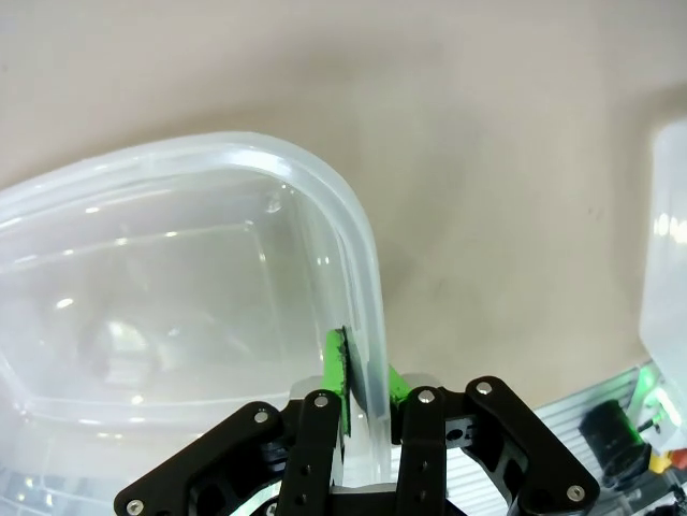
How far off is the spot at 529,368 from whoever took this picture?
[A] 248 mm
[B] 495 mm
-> [A]
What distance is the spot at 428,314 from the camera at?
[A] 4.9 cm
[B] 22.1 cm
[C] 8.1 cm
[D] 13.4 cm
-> [B]
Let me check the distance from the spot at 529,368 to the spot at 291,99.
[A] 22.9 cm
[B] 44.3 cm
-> [A]
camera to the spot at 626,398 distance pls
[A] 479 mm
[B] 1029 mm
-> [A]
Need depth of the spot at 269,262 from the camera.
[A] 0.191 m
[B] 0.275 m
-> [A]
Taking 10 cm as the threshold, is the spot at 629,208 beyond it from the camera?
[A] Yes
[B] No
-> [A]
